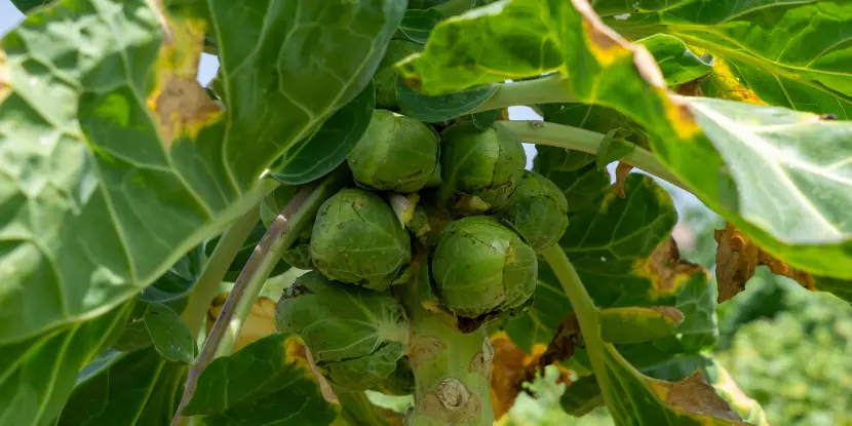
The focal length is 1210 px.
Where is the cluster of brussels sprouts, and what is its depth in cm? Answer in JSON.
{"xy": [383, 240], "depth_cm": 35.3}
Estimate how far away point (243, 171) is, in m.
0.327
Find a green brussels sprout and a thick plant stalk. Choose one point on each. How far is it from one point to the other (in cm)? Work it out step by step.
Green brussels sprout: pixel (345, 330), depth ≈ 36.2 cm
Thick plant stalk: pixel (585, 145), depth ≈ 40.2 cm
Gap in the image plane ≈ 9.6 cm
Depth gap = 40.2 - 36.2 = 4.0 cm
Total distance = sqrt(gap in the image plane^2 + depth gap^2) = sqrt(9.6^2 + 4.0^2) = 10.4 cm
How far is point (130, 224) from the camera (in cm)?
30.2
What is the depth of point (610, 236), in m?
0.493
